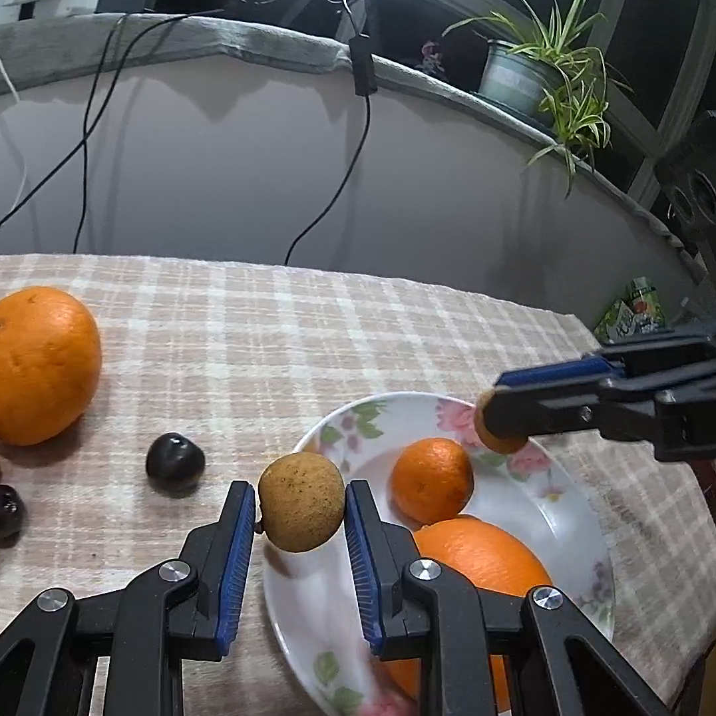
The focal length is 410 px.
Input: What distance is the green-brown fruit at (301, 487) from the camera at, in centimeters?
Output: 11cm
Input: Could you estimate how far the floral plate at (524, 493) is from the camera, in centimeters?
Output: 19cm
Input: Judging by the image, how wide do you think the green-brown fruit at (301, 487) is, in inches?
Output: 1in
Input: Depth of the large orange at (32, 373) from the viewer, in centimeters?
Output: 14cm
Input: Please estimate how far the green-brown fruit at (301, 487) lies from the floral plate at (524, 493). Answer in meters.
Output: 0.15m
